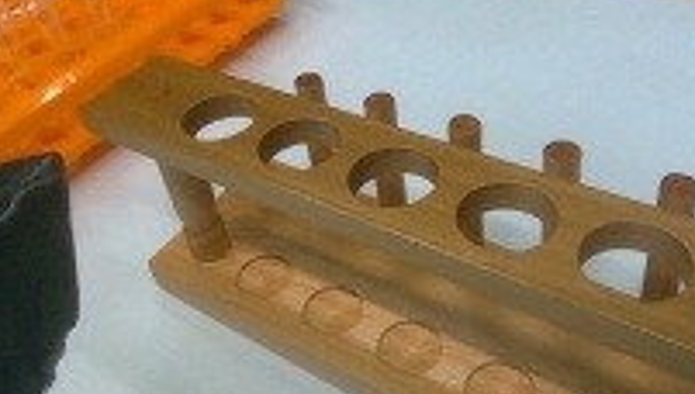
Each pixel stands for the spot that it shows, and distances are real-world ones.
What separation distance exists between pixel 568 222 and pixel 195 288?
14.7 cm

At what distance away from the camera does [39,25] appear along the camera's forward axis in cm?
32.0

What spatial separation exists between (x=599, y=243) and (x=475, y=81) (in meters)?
0.199

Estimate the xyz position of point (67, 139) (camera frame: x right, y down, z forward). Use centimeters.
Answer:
(-12.4, -2.6, 33.3)

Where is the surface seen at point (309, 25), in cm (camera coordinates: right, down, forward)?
(-2.1, -9.6, 41.6)

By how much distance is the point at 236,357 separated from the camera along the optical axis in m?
0.260

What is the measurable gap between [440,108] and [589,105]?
0.066 metres

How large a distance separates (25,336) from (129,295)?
21.8 centimetres

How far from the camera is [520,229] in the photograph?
0.281 meters

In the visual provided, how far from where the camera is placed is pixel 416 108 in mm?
346

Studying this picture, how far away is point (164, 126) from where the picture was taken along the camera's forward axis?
0.216m

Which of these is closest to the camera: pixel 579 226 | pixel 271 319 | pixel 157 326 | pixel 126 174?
pixel 579 226

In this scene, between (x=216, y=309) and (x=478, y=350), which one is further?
(x=216, y=309)

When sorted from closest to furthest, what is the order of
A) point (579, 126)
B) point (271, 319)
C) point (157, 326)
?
point (271, 319) → point (157, 326) → point (579, 126)

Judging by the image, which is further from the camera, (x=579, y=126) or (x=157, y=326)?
(x=579, y=126)

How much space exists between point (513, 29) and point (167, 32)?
0.174m

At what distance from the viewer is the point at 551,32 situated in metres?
0.374

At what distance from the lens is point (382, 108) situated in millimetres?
231

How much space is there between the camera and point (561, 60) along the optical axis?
35.6 cm

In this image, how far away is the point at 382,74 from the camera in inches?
14.61

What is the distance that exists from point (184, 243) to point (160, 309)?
0.083 feet

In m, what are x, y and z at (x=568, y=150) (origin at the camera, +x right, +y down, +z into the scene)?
(0.059, -0.013, 0.200)
